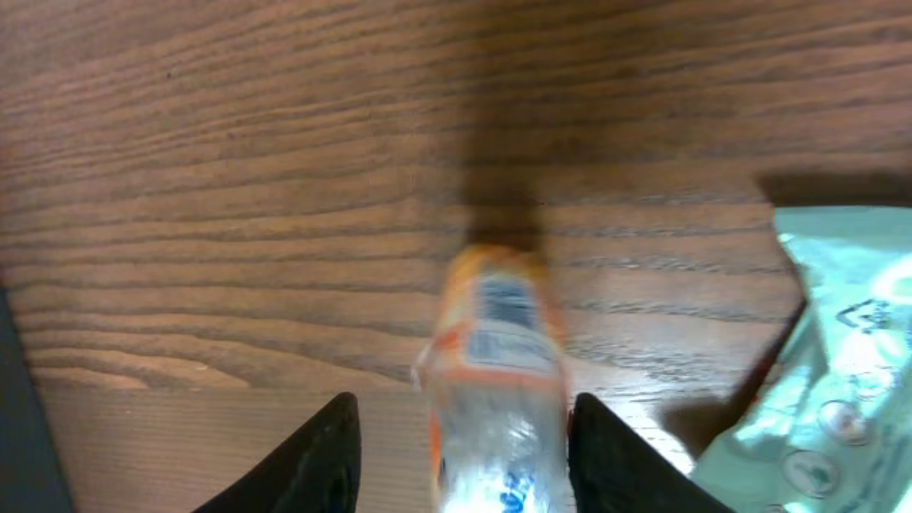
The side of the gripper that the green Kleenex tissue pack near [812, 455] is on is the right.
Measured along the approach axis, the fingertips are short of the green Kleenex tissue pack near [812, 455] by one centimetre.
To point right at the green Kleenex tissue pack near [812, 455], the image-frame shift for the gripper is down.
